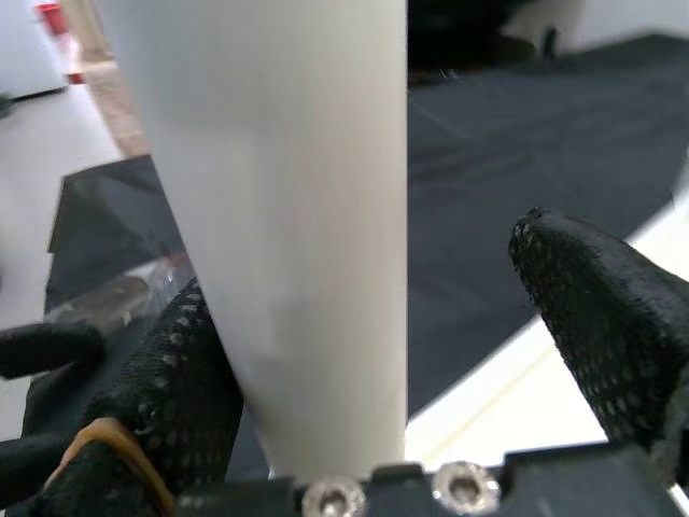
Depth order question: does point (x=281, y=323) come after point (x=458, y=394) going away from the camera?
no
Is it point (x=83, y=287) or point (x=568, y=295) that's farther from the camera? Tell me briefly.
Measured from the camera, the farther of point (x=83, y=287) and point (x=568, y=295) is point (x=83, y=287).
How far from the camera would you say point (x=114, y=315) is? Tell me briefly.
The distance between the lens and point (x=114, y=315) is 26.6 cm.
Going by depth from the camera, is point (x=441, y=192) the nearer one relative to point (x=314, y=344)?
no
